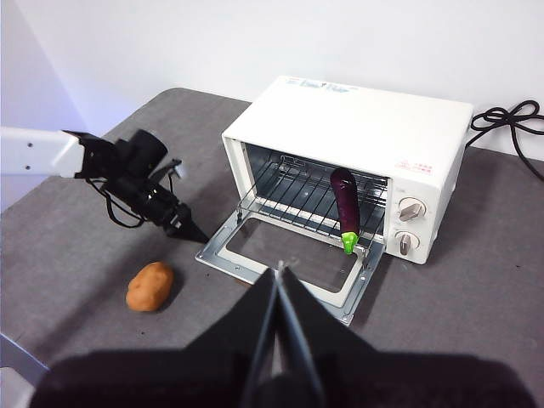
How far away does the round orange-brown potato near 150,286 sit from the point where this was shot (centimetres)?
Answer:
~63.4 centimetres
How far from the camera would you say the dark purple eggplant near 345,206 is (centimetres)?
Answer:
~61.0 centimetres
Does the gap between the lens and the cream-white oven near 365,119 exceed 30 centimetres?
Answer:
yes
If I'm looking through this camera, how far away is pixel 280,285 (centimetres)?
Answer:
~11.3 centimetres
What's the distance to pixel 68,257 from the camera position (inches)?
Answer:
~30.2 inches
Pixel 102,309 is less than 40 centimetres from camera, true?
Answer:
no
